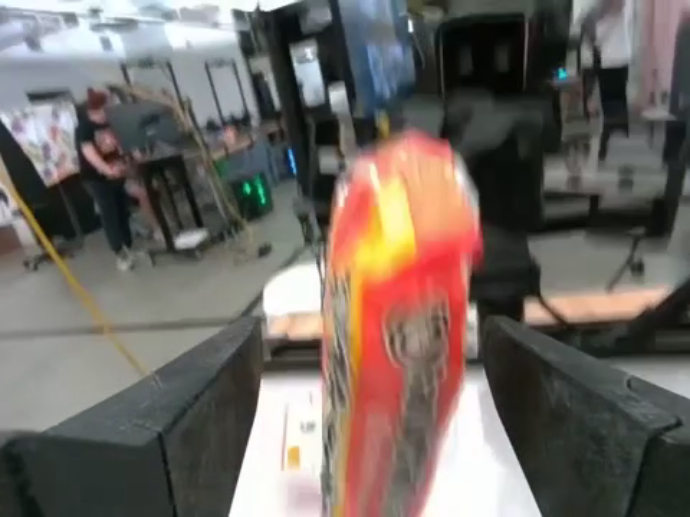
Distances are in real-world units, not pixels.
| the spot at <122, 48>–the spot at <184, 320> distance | 3.40 m |
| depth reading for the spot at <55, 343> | 3.04 m |
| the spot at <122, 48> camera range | 4.77 m |
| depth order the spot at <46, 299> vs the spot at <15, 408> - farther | the spot at <46, 299> |
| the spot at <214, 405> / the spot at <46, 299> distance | 4.64 m |
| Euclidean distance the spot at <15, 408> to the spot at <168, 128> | 2.76 m |
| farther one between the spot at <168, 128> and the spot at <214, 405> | the spot at <168, 128> |
